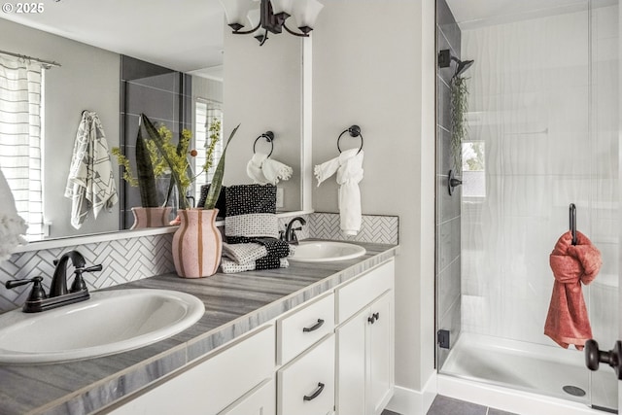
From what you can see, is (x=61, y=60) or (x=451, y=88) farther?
(x=451, y=88)

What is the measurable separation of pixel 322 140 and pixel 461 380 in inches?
63.2

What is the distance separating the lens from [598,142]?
2.18 metres

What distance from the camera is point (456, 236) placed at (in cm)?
259

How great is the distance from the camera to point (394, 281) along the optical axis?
7.23 ft

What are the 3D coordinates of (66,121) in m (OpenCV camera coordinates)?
(-0.68, -0.24, 1.16)

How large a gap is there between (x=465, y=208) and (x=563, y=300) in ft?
2.45

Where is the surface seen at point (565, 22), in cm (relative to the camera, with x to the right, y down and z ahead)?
(138, -100, 225)

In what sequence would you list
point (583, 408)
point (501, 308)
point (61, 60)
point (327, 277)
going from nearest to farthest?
1. point (61, 60)
2. point (327, 277)
3. point (583, 408)
4. point (501, 308)

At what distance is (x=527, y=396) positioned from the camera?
2.25m

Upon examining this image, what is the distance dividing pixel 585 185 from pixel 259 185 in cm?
174

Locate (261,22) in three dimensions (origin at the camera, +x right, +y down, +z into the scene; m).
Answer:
(-0.23, -0.88, 1.99)

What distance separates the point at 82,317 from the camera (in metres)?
1.05

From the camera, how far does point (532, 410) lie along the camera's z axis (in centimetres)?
221

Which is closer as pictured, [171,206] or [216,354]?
[216,354]

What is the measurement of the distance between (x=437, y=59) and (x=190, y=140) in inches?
59.8

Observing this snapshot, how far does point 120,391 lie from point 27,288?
1.93 ft

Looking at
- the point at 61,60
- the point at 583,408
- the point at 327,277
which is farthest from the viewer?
the point at 583,408

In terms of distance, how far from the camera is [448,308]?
8.27 ft

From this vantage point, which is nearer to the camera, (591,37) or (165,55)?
(165,55)

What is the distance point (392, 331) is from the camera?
7.05ft

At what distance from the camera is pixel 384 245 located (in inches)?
86.0

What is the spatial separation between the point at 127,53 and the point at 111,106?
192 mm
